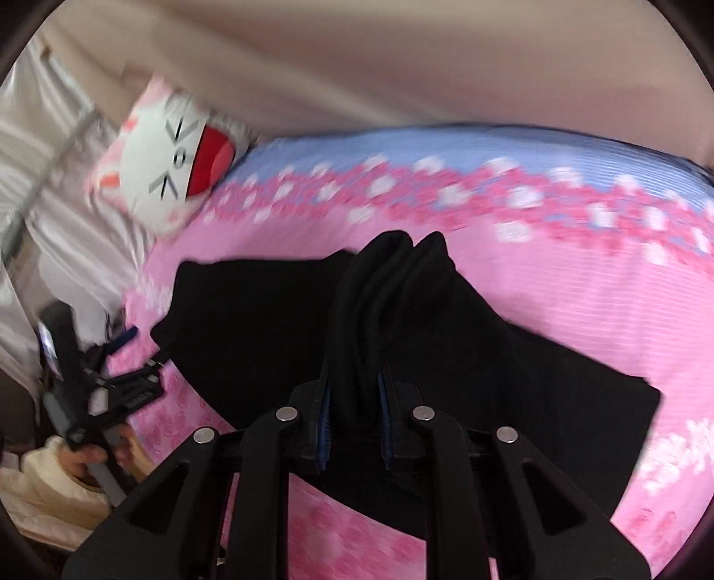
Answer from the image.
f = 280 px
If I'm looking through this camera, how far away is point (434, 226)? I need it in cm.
29.1 centimeters
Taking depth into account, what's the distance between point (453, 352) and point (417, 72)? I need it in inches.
12.1 inches
